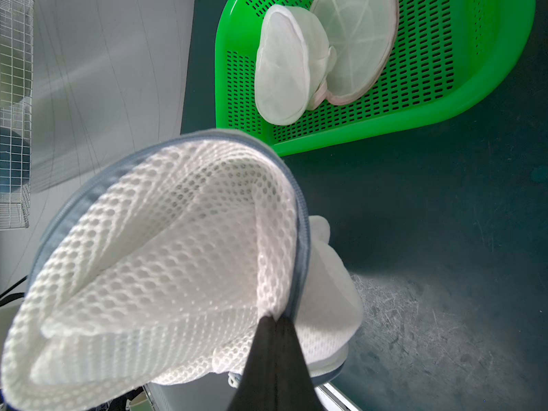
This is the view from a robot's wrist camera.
Along the camera's viewing axis, the spot at x=385, y=220 is 12.4 inches out.
The segment joining the spot at x=364, y=273 and the spot at x=520, y=234 has a length of 6.5 inches.
The z-distance from the camera to the spot at x=520, y=234 is 9.1 inches.
